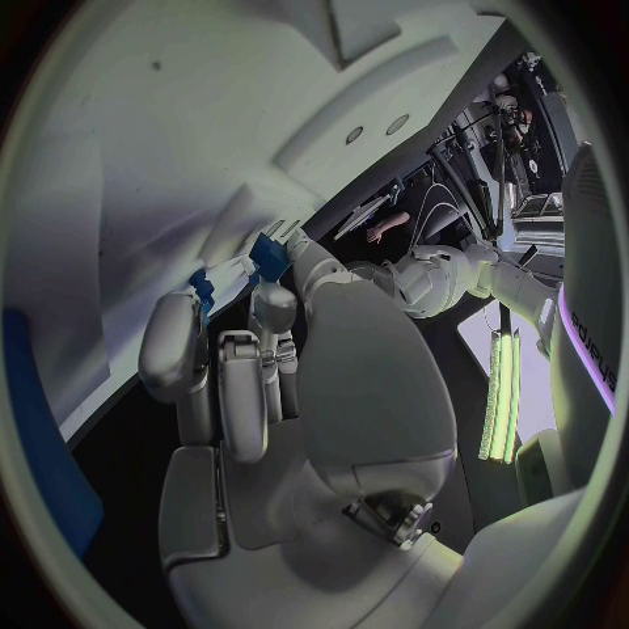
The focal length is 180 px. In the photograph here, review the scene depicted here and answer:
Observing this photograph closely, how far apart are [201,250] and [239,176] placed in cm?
4.8

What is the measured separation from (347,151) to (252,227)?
2.97 inches

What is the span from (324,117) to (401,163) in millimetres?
370

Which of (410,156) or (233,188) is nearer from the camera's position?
(233,188)

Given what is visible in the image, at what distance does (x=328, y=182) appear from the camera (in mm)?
128

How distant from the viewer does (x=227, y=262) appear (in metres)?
0.14

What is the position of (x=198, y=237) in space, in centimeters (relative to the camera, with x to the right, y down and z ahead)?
(-6.0, -3.3, 8.0)

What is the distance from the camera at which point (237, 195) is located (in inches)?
3.05

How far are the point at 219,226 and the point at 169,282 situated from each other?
43 mm

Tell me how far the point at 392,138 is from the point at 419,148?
0.897 ft

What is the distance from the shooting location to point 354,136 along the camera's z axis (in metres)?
0.08

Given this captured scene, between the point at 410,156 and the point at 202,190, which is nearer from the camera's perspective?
the point at 202,190

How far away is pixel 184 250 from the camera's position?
0.08 m

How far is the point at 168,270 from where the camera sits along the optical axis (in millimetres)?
77

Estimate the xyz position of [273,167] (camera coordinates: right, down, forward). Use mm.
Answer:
(-19, -61, 79)

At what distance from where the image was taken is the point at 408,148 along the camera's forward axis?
22.4 cm

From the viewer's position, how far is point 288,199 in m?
0.11

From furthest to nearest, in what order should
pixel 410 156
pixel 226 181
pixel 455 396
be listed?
pixel 455 396, pixel 410 156, pixel 226 181

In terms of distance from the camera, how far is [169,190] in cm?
4.3

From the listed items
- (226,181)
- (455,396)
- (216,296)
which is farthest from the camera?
(455,396)

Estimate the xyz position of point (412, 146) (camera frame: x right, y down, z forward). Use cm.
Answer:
(17.8, -23.5, 22.4)

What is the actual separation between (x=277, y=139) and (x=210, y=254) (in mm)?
65
